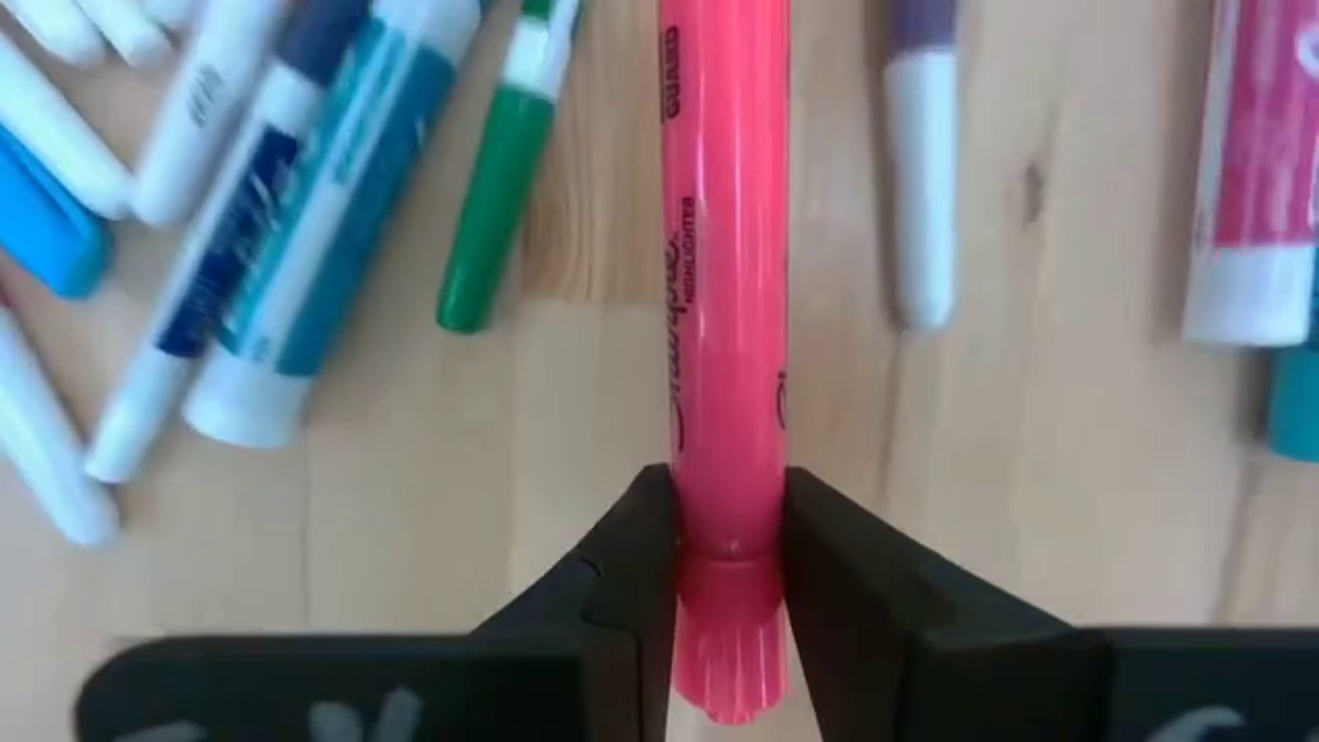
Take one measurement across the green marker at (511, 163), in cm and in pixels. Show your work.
Real size ≈ 1.0 cm
Endpoints: (478, 154), (534, 170)
Size in pixels = √((534 - 478)² + (170 - 154)²) = 58 px
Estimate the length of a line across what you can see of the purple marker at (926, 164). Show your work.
Real size ≈ 1.1 cm
Endpoints: (895, 164), (957, 164)
Size in pixels = 957 - 895 = 62 px
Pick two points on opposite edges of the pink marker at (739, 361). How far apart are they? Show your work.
Real size ≈ 1.6 cm
Endpoints: (670, 361), (784, 361)
Size in pixels = 784 - 670 = 114 px
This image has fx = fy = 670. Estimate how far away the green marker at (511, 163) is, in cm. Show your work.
Distance from the camera = focal length × real size / size in pixels = 670 × 1.0 / 58 = 11.6 cm
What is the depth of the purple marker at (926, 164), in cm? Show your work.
Distance from the camera = focal length × real size / size in pixels = 670 × 1.1 / 62 = 11.9 cm
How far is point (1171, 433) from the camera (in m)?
0.142
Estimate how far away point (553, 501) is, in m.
0.143
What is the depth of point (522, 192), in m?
0.126
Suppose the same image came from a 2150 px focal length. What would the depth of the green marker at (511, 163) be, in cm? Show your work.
Distance from the camera = focal length × real size / size in pixels = 2150 × 1.0 / 58 = 37.1 cm
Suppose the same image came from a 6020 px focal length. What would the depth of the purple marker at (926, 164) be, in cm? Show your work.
Distance from the camera = focal length × real size / size in pixels = 6020 × 1.1 / 62 = 106.8 cm
